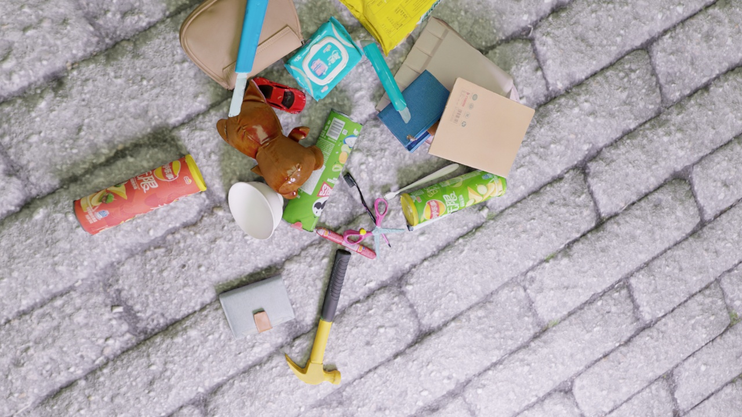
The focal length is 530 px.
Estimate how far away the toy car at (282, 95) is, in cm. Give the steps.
Edges: (252, 80), (305, 98)
Physical size across the line of sight ≈ 10.5 cm
Size in the image = sqrt((305 - 252)^2 + (98 - 80)^2) = 56 px
Depth = focal length * physical size / size in the image = 530 * 10.5 / 56 = 99.4 cm
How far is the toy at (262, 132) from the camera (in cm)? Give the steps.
Edges: (219, 119), (299, 188)
Physical size across the line of sight ≈ 19.0 cm
Size in the image = sqrt((299 - 219)^2 + (188 - 119)^2) = 106 px
Depth = focal length * physical size / size in the image = 530 * 19.0 / 106 = 95.0 cm
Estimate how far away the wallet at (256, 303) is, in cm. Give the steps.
Edges: (226, 317), (288, 296)
Physical size across the line of sight ≈ 13.3 cm
Size in the image = sqrt((288 - 226)^2 + (317 - 296)^2) = 65 px
Depth = focal length * physical size / size in the image = 530 * 13.3 / 65 = 108.4 cm
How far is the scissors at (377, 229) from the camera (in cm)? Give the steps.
Edges: (386, 199), (343, 244)
Physical size across the line of sight ≈ 12.7 cm
Size in the image = sqrt((386 - 343)^2 + (244 - 199)^2) = 62 px
Depth = focal length * physical size / size in the image = 530 * 12.7 / 62 = 108.6 cm
